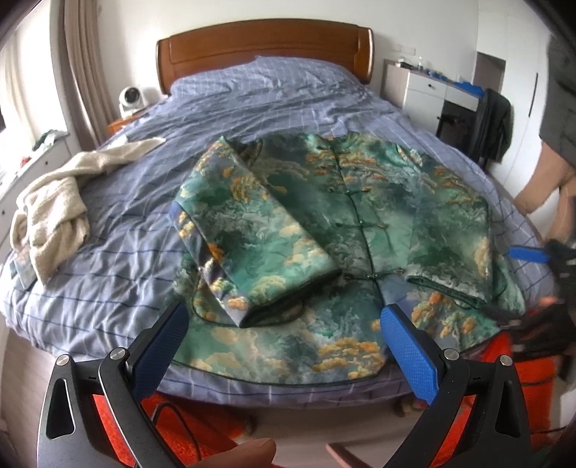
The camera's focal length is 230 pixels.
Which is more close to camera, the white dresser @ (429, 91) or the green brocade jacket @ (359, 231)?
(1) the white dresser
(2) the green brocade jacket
(2)
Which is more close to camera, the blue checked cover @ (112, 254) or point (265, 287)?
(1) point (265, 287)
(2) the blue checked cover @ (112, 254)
(1)
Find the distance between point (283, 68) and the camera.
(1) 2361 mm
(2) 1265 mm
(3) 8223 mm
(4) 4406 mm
(2)
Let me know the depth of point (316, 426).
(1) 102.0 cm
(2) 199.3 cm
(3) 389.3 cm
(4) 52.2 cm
(4)
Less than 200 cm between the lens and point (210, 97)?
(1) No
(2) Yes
(2)
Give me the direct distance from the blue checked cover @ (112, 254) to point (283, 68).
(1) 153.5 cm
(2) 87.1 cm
(1)
